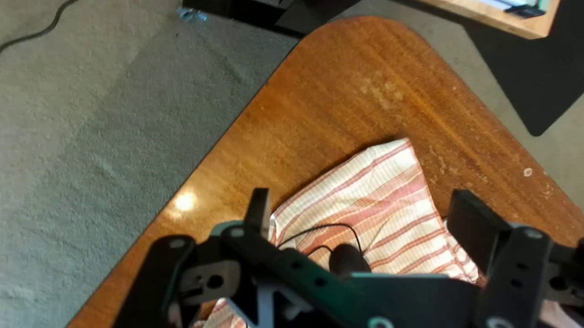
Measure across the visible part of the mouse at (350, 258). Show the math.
Real size ≈ 5.0 cm
Edges: (329, 264), (362, 256)
Size in pixels = √((362 − 329)² + (264 − 256)²) = 34 px
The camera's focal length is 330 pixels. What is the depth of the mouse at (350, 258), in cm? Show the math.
Depth = focal length × real size / size in pixels = 330 × 5.0 / 34 = 48.5 cm
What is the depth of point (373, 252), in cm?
50.4
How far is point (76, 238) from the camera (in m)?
1.181
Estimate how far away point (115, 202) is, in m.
1.180
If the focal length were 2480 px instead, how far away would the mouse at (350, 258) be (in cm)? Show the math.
Depth = focal length × real size / size in pixels = 2480 × 5.0 / 34 = 364.7 cm
